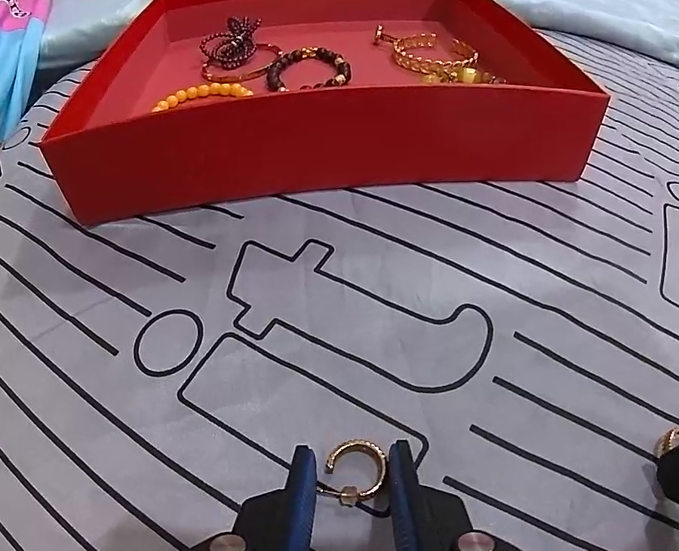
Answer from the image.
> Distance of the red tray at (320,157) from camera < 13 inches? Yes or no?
Yes
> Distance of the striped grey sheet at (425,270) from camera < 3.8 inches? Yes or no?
No
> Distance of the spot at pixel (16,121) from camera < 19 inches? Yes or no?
Yes
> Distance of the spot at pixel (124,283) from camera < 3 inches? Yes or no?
No
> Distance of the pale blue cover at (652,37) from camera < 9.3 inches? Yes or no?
No
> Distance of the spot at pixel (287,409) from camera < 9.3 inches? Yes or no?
Yes
